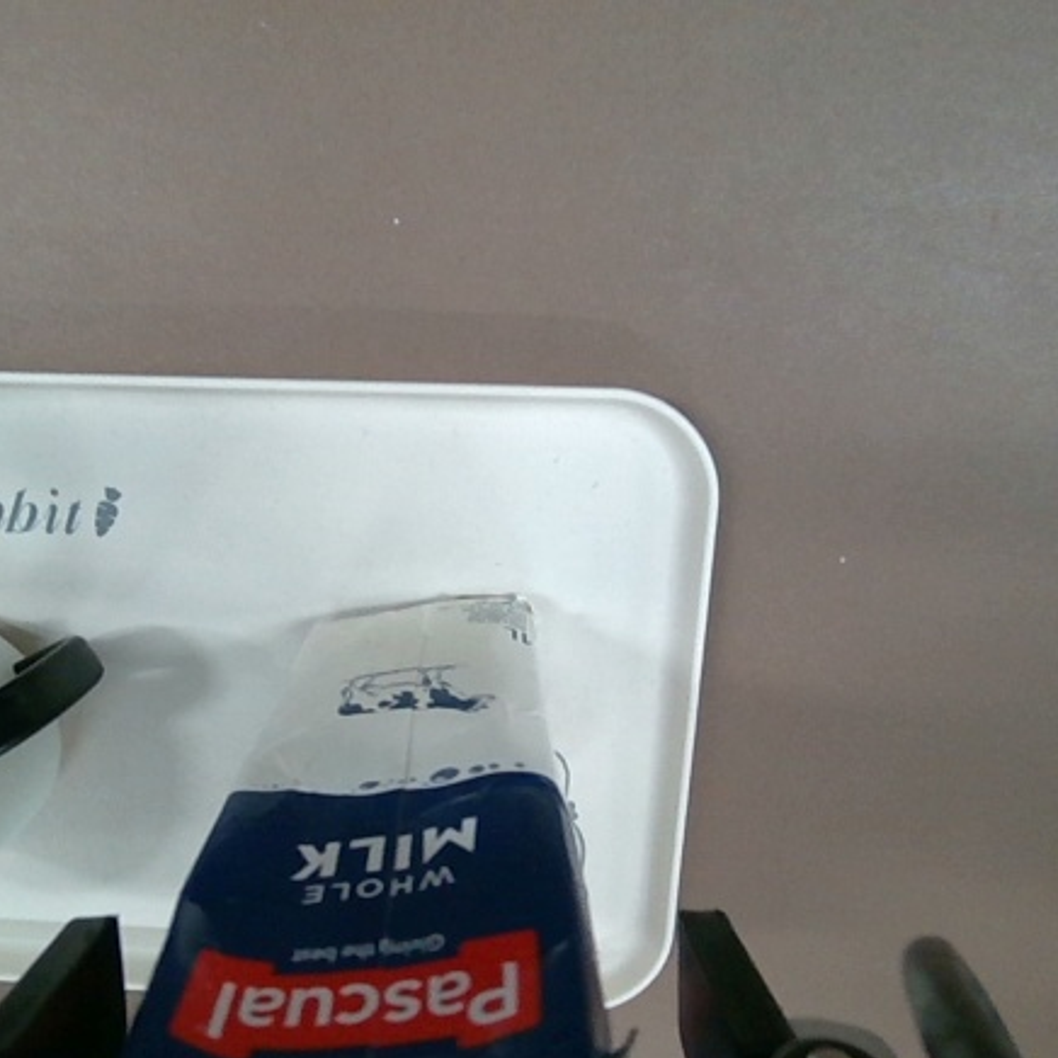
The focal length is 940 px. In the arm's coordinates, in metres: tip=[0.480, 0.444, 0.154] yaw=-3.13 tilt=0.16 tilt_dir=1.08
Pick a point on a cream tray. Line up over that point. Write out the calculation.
Cream tray: at (287, 486)
Spot straight below the gripper: (460, 646)
Offset right in the image ~ -0.054 m
Offset up in the image ~ 0.055 m
Image right, in the arm's axes = (cos(yaw), sin(yaw)) = (cos(-3.13), sin(-3.13)) = (-1.000, -0.012)
Image up, in the arm's axes = (-sin(yaw), cos(yaw)) = (0.012, -1.000)
Move = offset right * image right + offset up * image up = -0.054 * (-1.000, -0.012) + 0.055 * (0.012, -1.000) = (0.055, -0.054) m
Target = tip + move = (0.480, 0.444) + (0.055, -0.054) = (0.535, 0.390) m
Distance to move = sqrt(0.055**2 + (-0.054)**2) = 0.077 m
Lined up before the move (within 0.02 m)? 0.077 >= 0.02, so no
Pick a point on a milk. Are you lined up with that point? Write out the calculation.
Milk: at (384, 935)
Spot straight below the gripper: (460, 646)
Offset right in the image ~ 0.002 m
Offset up in the image ~ 0.020 m, ignoring height (the point only appears below the landing spot because of the viewpoint)
Image right, in the arm's axes = (cos(yaw), sin(yaw)) = (cos(-3.13), sin(-3.13)) = (-1.000, -0.012)
Image up, in the arm's axes = (-sin(yaw), cos(yaw)) = (0.012, -1.000)
Move = offset right * image right + offset up * image up = 0.002 * (-1.000, -0.012) + 0.020 * (0.012, -1.000) = (-0.002, -0.020) m
Target = tip + move = (0.480, 0.444) + (-0.002, -0.020) = (0.478, 0.424) m
Distance to move = sqrt((-0.002)**2 + (-0.020)**2) = 0.02010 m
Lined up (within 0.02 m)? 0.02010 >= 0.02, so no
